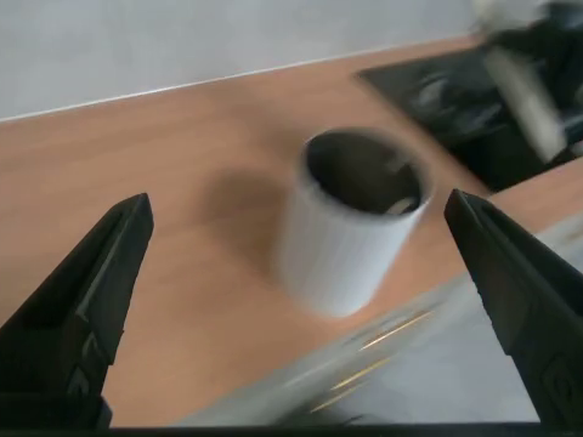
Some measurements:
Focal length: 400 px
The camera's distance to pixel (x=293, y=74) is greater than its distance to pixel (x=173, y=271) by 36.5 cm.
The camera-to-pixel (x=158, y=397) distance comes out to 42.6 cm.
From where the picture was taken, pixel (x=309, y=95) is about 84.9 cm away.
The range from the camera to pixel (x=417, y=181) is 43.6 cm.
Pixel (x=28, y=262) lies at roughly 49.7 cm from the camera.
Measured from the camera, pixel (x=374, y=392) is 126.8 cm away.
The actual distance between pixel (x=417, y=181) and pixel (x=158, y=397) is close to 37.7 cm.
